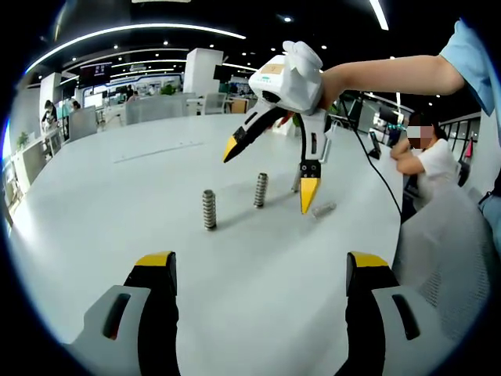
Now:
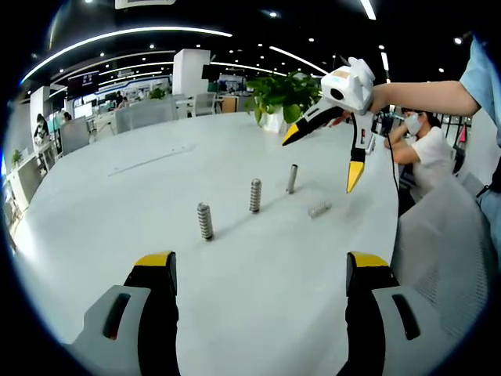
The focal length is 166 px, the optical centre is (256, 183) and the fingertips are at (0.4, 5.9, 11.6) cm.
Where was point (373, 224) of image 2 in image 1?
[375, 227]
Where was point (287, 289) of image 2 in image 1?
[287, 285]
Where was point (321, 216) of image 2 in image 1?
[324, 216]
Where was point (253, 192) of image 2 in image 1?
[259, 185]
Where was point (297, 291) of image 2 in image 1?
[296, 288]
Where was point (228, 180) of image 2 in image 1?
[235, 175]
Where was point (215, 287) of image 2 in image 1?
[215, 277]
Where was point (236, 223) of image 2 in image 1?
[240, 216]
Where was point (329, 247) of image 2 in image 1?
[330, 248]
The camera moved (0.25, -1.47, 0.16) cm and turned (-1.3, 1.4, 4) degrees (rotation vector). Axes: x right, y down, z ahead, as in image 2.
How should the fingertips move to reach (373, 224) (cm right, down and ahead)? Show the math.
In image 1: (375, 227)
Lens distortion: noticeable, but triangulation still works here
Without the rotation = (375, 227) rotated by (1.3, -1.4, -4) degrees = (371, 214)
Parallax in y = 214 - 224 = -10 px
Pixels from centre = 214 - 183 = 31 px
Depth = (focal length * move down - pixels from centre * move ahead) / parallax = (166 * (-1.47) - 31 * 0.16) / (-10) = (-244.02 - 4.96) / (-10) = -248.98 / (-10) = 24.9 cm
Right of the camera ~ 22.0 cm
Down from the camera ~ 7.7 cm
Offset = (right, down, depth) - fingertips = (22.0, 7.7, 24.9) - (0.4, 5.9, 11.6) = (21.6, 1.8, 13.3) cm
Between the fingers? no
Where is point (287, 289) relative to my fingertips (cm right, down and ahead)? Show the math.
In image 1: (287, 285)
Lens distortion: too large to triangulate
Estimated depth ~ 15.4 cm
Right of the camera ~ 3.4 cm
Down from the camera ~ 11.7 cm
Offset = (right, down, depth) - fingertips = (3.4, 11.7, 15.4) - (0.4, 5.9, 11.6) = (3.0, 5.8, 3.8) cm
Between the fingers? no
